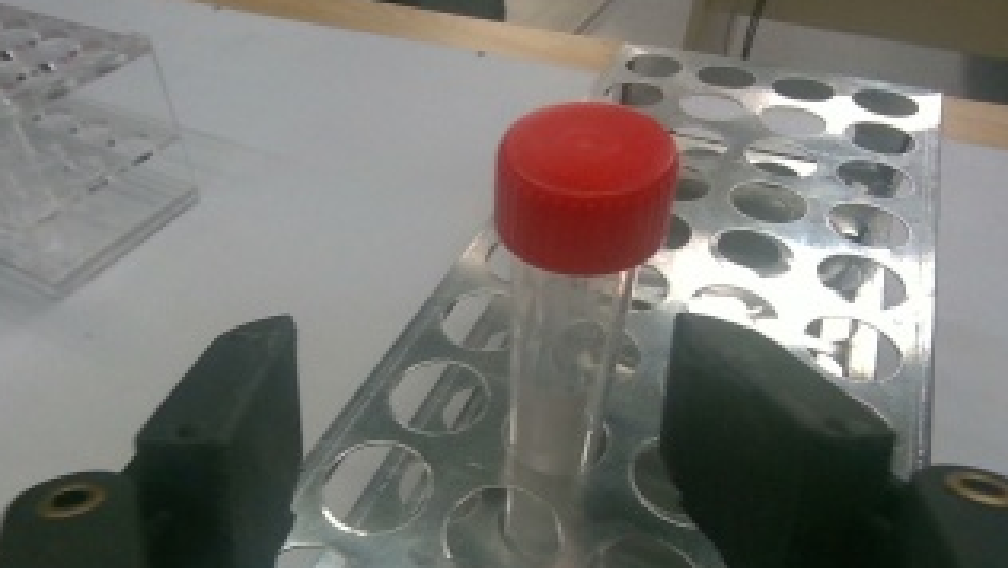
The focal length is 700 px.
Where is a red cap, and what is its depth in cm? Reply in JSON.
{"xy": [585, 173], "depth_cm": 7.6}
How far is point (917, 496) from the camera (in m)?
0.066
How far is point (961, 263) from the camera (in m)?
0.274
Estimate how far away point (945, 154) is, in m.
0.326
